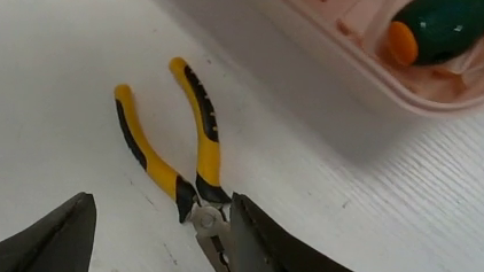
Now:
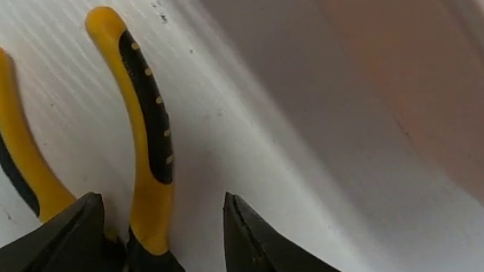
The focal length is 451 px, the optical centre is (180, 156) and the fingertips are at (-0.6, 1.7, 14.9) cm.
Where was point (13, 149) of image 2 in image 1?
[133, 132]
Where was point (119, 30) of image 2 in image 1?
[184, 64]
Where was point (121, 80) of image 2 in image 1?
[186, 89]
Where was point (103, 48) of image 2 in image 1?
[176, 75]
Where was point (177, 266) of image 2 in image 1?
[225, 195]
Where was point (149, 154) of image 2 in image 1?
[204, 126]
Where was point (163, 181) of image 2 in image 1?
[214, 140]
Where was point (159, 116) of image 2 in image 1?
[207, 105]
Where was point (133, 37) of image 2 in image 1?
[191, 67]
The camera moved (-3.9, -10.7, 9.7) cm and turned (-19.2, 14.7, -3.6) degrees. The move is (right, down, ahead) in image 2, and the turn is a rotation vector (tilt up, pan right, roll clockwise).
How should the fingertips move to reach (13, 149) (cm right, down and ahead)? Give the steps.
Same point in image 1: (133, 132)
Lens distortion: small
With the camera's turn undone = (133, 132) rotated by (19.2, -14.7, 3.6) degrees = (7, -44)
Shift in y = -44 - 149 = -193 px
Pixels from centre = -44 - 156 = -200 px
Depth = (focal length * move down - pixels from centre * move ahead) / shift = (451 * (-10.7) - (-200) * 9.7) / (-193) = (-4825.7 - (-1940)) / (-193) = -2885.7 / (-193) = 15.0 cm
Right of the camera = (x - centre x) * depth / focal length = (13 - 180) * 15.0 / 451 = -5.6 cm
Down from the camera = (y - centre y) * depth / focal length = (149 - 156) * 15.0 / 451 = -0.2 cm
Offset = (right, down, depth) - fingertips = (-5.6, -0.2, 15.0) - (-0.6, 1.7, 14.9) = (-5.0, -1.9, 0.1) cm
Would closing now pinch that exact spot? maybe
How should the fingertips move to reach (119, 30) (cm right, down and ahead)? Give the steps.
Same point in image 1: (184, 64)
Lens distortion: small
With the camera's turn undone = (184, 64) rotated by (19.2, -14.7, 3.6) degrees = (69, -123)
Shift in y = -123 - 30 = -153 px
Pixels from centre = -123 - 156 = -279 px
Depth = (focal length * move down - pixels from centre * move ahead) / shift = (451 * (-10.7) - (-279) * 9.7) / (-153) = (-4825.7 - (-2706.3)) / (-153) = -2119.4 / (-153) = 13.9 cm
Right of the camera = (x - centre x) * depth / focal length = (119 - 180) * 13.9 / 451 = -1.9 cm
Down from the camera = (y - centre y) * depth / focal length = (30 - 156) * 13.9 / 451 = -3.9 cm
Offset = (right, down, depth) - fingertips = (-1.9, -3.9, 13.9) - (-0.6, 1.7, 14.9) = (-1.3, -5.6, -1.0) cm
Would closing now pinch that exact spot? no
